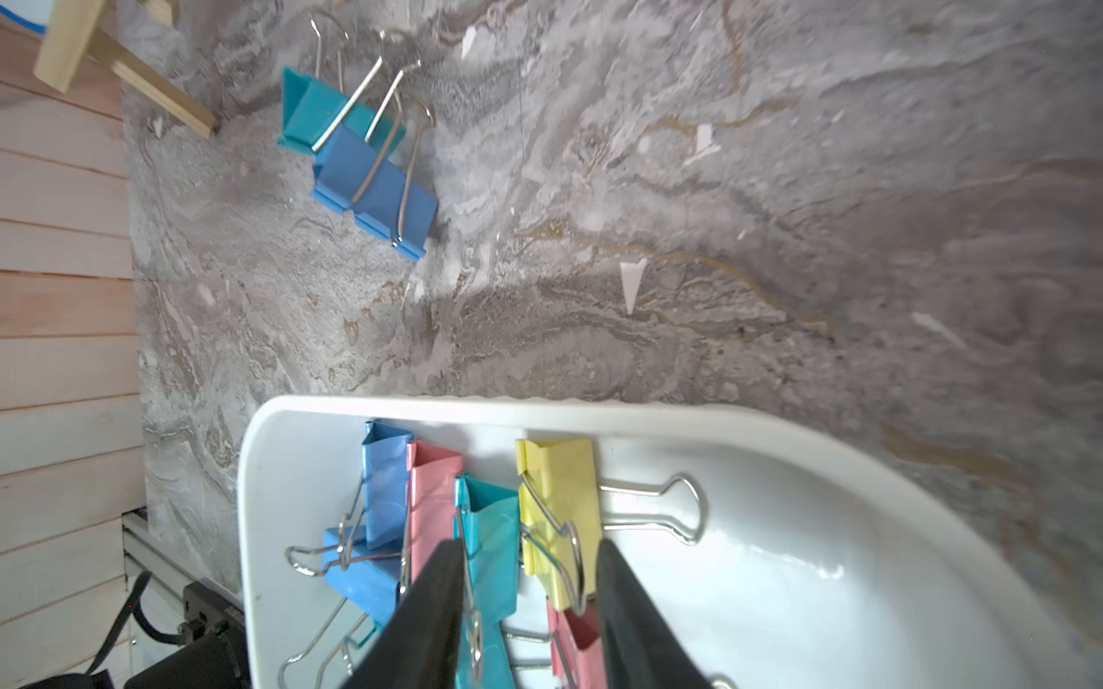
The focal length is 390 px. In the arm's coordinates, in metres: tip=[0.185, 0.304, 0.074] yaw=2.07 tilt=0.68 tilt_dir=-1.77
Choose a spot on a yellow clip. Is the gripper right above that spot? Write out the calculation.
Yellow clip: at (557, 463)
Where the gripper would land: (619, 474)
Gap right in the picture: about -0.016 m
Gap up in the picture: about 0.008 m
Picture right, in the arm's axes = (cos(yaw), sin(yaw)) = (cos(2.07), sin(2.07)) = (-0.479, 0.878)
Picture up, in the arm's axes = (-sin(yaw), cos(yaw)) = (-0.878, -0.479)
Move = gap right * picture right + gap up * picture up = -0.016 * (-0.479, 0.878) + 0.008 * (-0.878, -0.479) = (0.001, -0.018) m
Target = tip + move = (0.185, 0.304) + (0.001, -0.018) = (0.186, 0.286) m
Length of the move = sqrt(0.001^2 + (-0.018)^2) = 0.018 m
Lined up (within 0.02 m)? 0.018 < 0.02, so yes
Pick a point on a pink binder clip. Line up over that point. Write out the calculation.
Pink binder clip: at (434, 465)
Where the gripper would land: (619, 474)
Gap right in the picture: about -0.075 m
Gap up in the picture: about -0.004 m
Picture right, in the arm's axes = (cos(yaw), sin(yaw)) = (cos(2.07), sin(2.07)) = (-0.479, 0.878)
Picture up, in the arm's axes = (-sin(yaw), cos(yaw)) = (-0.878, -0.479)
Move = gap right * picture right + gap up * picture up = -0.075 * (-0.479, 0.878) + (-0.004) * (-0.878, -0.479) = (0.039, -0.064) m
Target = tip + move = (0.185, 0.304) + (0.039, -0.064) = (0.224, 0.240) m
Length of the move = sqrt(0.039^2 + (-0.064)^2) = 0.075 m
Lined up already (within 0.02 m)? 0.075 >= 0.02, so no
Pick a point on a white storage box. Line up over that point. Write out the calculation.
White storage box: at (836, 584)
Where the gripper would land: (619, 474)
Gap right in the picture: about 0.067 m
Gap up in the picture: about -0.019 m
Picture right, in the arm's axes = (cos(yaw), sin(yaw)) = (cos(2.07), sin(2.07)) = (-0.479, 0.878)
Picture up, in the arm's axes = (-sin(yaw), cos(yaw)) = (-0.878, -0.479)
Move = gap right * picture right + gap up * picture up = 0.067 * (-0.479, 0.878) + (-0.019) * (-0.878, -0.479) = (-0.015, 0.068) m
Target = tip + move = (0.185, 0.304) + (-0.015, 0.068) = (0.170, 0.372) m
Length of the move = sqrt((-0.015)^2 + 0.068^2) = 0.070 m
Lined up already (within 0.02 m)? 0.070 >= 0.02, so no
